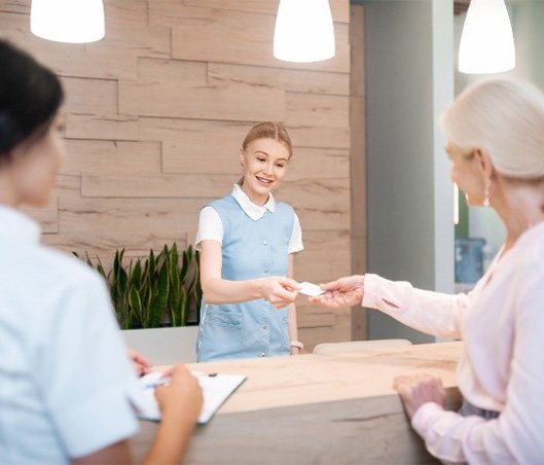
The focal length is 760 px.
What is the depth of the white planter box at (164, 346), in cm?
387.1
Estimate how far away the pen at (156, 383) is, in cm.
155.6
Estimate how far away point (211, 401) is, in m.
1.576
